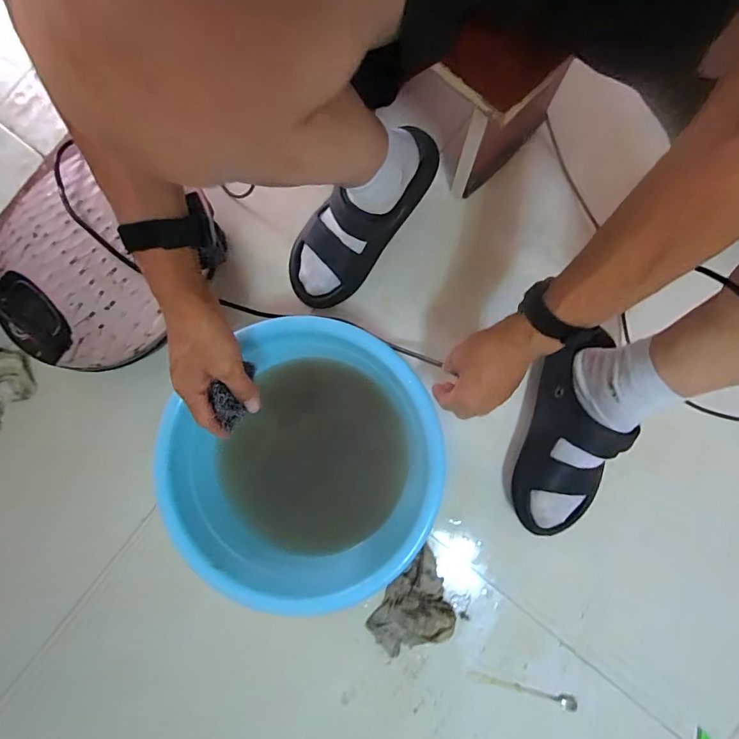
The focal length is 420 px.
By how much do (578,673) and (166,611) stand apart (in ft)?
1.901

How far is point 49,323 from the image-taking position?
1.750 feet

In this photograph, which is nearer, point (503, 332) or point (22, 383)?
point (503, 332)

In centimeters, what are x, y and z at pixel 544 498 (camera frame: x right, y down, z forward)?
(23.1, 17.0, 55.8)

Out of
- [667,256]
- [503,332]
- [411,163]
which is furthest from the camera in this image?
[411,163]

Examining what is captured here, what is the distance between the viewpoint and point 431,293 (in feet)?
2.103

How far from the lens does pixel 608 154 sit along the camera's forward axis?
0.629 meters

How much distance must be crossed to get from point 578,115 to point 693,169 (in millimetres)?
474

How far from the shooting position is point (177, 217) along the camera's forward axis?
34.5cm

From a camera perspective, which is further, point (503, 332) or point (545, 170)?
point (545, 170)

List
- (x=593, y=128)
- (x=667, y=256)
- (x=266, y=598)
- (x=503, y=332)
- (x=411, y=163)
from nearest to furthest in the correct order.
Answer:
(x=667, y=256) → (x=503, y=332) → (x=266, y=598) → (x=411, y=163) → (x=593, y=128)

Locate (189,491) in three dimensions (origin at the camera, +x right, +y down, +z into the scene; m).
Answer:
(-0.212, 0.144, 0.500)

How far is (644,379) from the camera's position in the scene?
47.6cm

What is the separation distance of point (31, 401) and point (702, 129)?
82.3 cm

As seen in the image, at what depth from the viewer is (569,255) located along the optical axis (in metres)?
0.671

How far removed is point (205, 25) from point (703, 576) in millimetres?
826

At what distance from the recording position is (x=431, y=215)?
25.27 inches

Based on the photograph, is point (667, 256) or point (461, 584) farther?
point (461, 584)

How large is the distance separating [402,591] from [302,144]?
551 mm

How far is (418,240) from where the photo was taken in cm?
63.9

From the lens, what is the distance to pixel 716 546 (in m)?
0.618

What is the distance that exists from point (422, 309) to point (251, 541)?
397mm

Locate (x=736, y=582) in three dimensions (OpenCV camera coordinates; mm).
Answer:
(526, 305, 608)
